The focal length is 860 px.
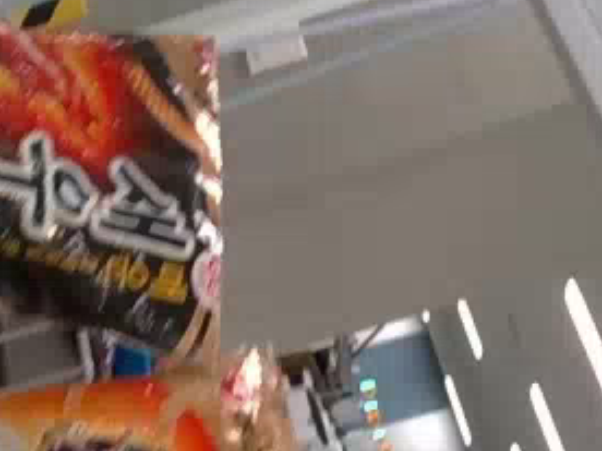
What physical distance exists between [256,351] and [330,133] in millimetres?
1265

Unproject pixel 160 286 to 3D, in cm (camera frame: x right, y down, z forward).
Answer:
(-5.8, 2.5, 34.7)

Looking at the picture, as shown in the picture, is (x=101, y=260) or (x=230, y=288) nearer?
(x=101, y=260)

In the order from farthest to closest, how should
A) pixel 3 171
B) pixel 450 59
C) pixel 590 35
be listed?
pixel 450 59 > pixel 590 35 > pixel 3 171

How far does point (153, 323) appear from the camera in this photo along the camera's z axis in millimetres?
347

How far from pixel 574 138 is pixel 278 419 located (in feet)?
4.742

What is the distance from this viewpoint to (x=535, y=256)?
6.746 ft

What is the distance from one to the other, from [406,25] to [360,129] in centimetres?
19.7

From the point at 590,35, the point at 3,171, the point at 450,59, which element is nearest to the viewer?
the point at 3,171

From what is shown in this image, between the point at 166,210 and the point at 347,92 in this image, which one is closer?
the point at 166,210

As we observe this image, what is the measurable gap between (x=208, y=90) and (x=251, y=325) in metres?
1.586

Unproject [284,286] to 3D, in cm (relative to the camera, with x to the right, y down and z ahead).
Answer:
(-3.9, 13.3, 185.2)

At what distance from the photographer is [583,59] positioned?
15.99 inches

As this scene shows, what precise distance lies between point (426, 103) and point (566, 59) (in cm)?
120.5

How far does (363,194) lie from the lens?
5.428ft

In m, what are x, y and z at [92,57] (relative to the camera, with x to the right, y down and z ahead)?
(-0.091, -0.073, 0.373)

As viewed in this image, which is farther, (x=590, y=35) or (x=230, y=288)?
(x=230, y=288)

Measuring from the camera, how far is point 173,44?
1.314 feet

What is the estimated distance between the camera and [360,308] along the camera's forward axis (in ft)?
6.692

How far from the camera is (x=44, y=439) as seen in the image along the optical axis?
29.9 cm

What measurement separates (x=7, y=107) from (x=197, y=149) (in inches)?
3.32

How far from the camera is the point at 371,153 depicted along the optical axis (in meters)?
1.598

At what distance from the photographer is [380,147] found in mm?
1599
